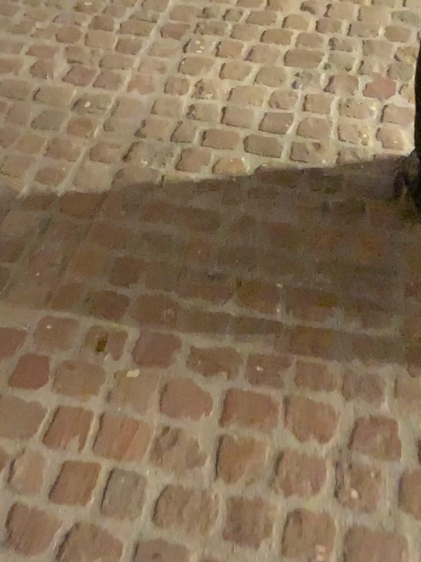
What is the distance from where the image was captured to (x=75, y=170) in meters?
2.02

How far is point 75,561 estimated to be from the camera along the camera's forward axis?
1.29m

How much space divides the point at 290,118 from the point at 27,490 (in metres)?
1.29

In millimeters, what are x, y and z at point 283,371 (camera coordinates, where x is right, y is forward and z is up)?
(144, 1574, -179)

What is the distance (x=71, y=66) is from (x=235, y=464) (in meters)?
1.45

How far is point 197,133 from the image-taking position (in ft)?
7.07

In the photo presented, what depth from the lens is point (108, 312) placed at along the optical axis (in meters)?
1.68

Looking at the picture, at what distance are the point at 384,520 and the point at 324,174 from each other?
0.96m

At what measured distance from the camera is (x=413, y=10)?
264cm

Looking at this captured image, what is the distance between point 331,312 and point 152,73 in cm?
107

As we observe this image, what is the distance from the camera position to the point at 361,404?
1522mm

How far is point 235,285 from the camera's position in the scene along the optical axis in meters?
1.73

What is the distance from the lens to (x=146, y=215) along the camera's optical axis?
75.0 inches

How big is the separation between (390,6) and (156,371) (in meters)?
1.71

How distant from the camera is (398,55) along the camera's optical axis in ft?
8.08

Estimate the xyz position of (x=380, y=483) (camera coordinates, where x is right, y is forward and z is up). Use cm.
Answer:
(30, 140, -35)

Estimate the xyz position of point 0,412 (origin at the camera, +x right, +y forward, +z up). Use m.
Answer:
(-0.40, 1.49, -0.25)
